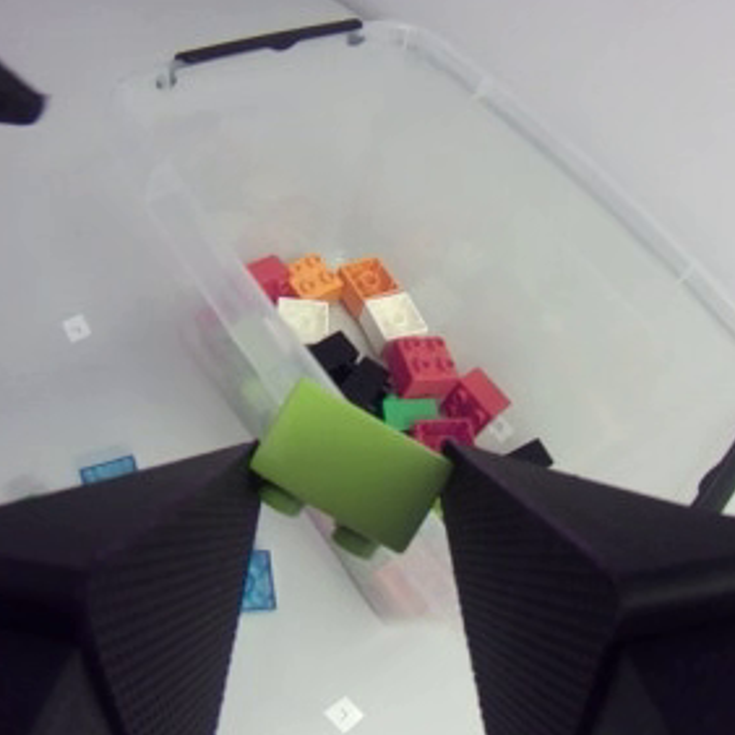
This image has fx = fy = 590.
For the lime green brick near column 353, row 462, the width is 0.8 in.
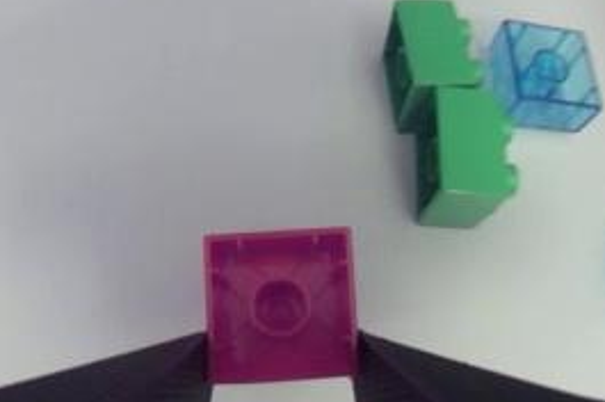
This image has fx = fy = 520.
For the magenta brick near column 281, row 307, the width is 1.2 in.
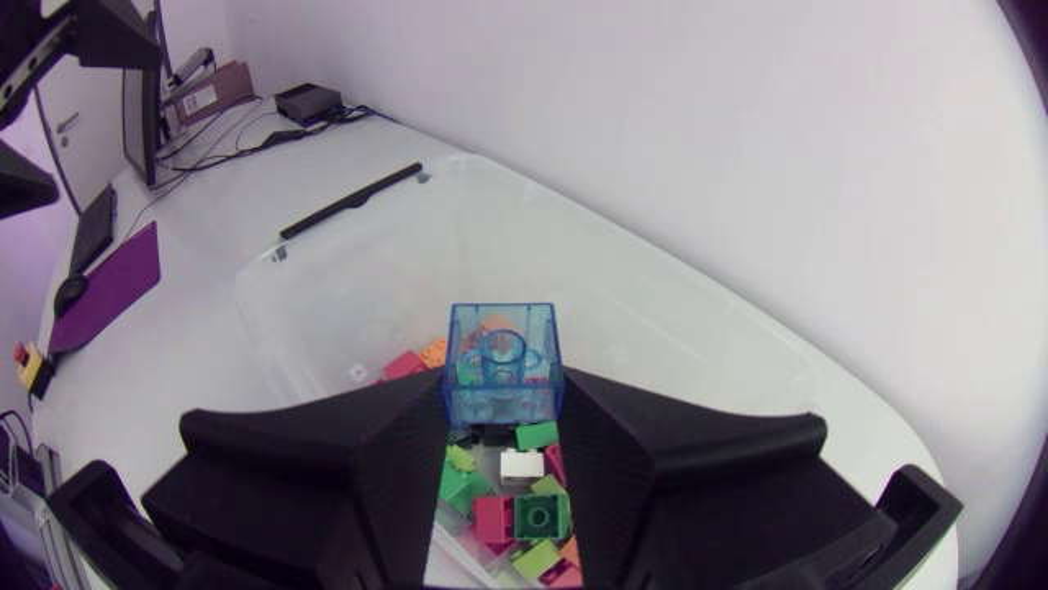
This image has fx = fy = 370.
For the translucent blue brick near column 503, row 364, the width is 1.3 in.
